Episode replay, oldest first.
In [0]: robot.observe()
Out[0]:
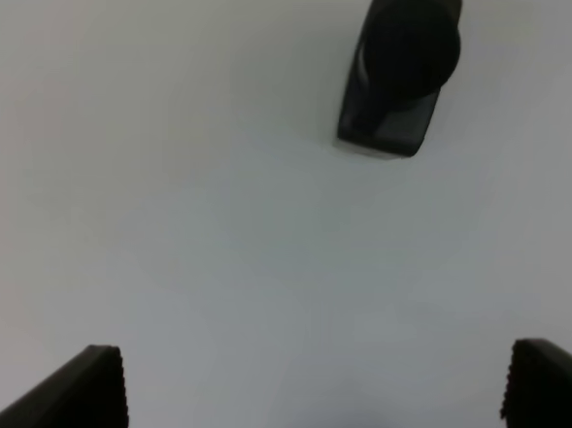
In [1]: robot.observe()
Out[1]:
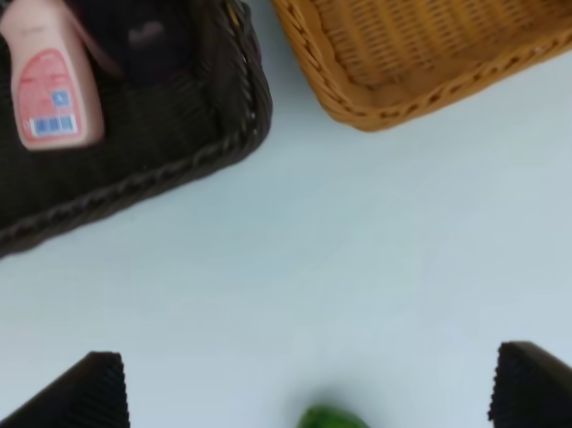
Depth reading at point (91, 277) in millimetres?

approximately 411 mm

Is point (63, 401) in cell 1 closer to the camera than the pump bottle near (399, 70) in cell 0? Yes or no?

yes

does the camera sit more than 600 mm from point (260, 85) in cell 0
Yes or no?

no

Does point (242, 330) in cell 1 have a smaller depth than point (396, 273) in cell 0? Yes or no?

no

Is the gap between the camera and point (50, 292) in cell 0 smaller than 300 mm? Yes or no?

no

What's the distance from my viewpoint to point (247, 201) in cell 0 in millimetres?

approximately 348 mm

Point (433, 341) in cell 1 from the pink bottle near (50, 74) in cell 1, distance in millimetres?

approximately 299 mm

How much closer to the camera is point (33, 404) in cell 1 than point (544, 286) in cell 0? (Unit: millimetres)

247 mm

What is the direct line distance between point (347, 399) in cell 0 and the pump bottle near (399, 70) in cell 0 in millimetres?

approximately 224 mm

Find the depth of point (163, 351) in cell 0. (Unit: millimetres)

approximately 359 mm

